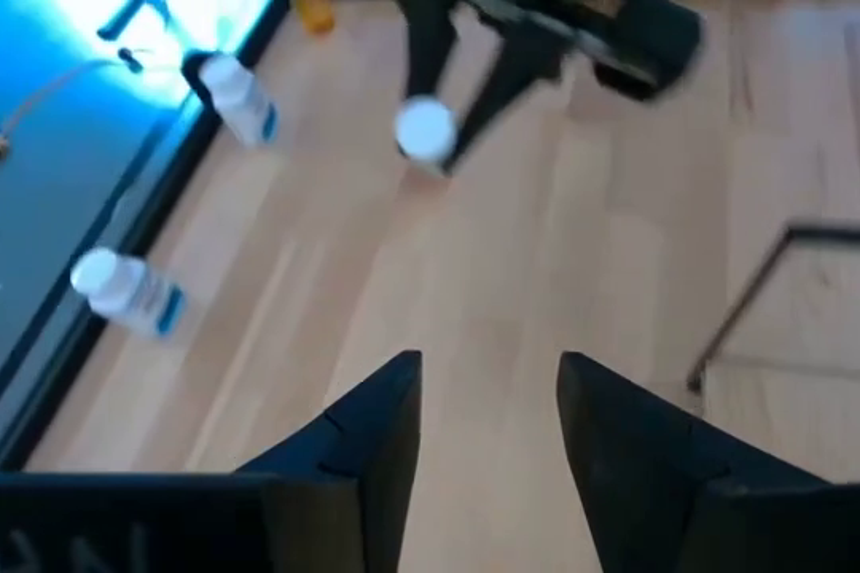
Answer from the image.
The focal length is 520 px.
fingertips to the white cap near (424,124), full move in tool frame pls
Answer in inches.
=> left by 0.8, up by 1.8, forward by 6.1
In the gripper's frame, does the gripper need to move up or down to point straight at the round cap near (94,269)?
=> down
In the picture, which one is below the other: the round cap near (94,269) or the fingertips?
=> the fingertips
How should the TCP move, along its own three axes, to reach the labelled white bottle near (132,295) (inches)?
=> left by 10.5, down by 3.6, forward by 11.6
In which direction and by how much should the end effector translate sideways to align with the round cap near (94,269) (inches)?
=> left by 11.3
